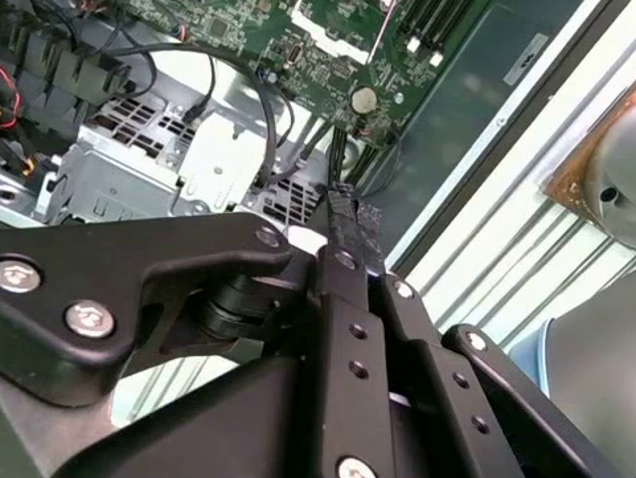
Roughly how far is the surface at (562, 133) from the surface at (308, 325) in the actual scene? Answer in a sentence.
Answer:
I get 17.0 in.
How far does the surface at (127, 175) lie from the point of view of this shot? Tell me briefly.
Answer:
Estimated at 14.4 in.
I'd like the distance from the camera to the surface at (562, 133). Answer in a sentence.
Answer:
It's about 18.1 in away.
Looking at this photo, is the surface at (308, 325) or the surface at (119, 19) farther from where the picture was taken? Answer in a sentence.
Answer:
The surface at (119, 19) is farther.
